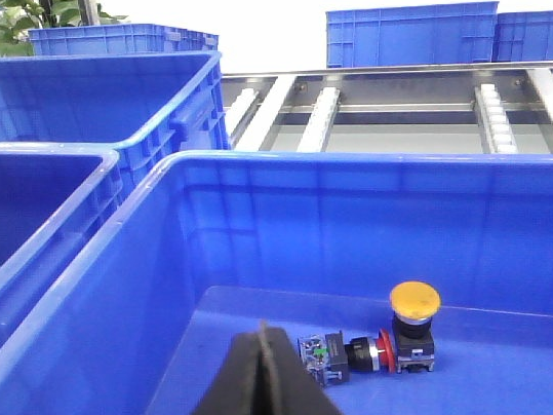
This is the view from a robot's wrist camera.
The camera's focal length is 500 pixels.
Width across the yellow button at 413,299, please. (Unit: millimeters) To fit around the yellow button at 413,299, the fingers should spread 37 mm.
